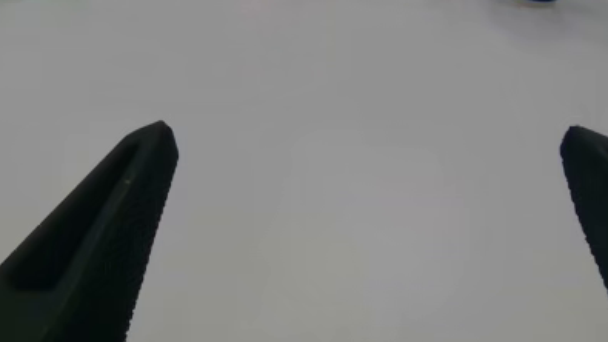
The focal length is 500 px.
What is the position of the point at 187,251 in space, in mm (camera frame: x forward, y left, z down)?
(261, 60, 41)

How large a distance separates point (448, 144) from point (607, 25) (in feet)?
0.879

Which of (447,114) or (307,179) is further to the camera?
(447,114)

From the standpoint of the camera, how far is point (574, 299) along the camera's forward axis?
9.89 inches

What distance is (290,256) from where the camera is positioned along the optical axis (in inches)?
10.29

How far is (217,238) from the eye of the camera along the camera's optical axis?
268mm

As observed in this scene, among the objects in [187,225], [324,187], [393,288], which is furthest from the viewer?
[324,187]

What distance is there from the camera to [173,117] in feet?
1.096

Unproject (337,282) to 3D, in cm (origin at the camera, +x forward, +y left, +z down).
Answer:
(25.2, -1.7, 5.6)

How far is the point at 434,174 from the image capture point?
310mm

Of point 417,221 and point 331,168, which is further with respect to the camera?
point 331,168

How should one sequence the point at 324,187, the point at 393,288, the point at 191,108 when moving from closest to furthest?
the point at 393,288, the point at 324,187, the point at 191,108

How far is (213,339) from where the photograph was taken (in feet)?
0.747

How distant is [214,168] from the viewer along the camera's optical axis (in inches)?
11.92

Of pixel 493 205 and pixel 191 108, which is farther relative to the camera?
pixel 191 108

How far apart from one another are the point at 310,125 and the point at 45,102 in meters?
0.176

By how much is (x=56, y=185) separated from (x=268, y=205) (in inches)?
4.71

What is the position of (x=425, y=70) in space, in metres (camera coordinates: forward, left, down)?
(0.390, -0.097, -0.080)

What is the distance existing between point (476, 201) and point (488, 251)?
0.120ft

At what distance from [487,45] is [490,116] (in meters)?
0.100

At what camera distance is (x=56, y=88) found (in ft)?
1.141

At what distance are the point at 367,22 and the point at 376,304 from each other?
0.277 metres

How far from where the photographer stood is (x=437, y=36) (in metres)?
0.429
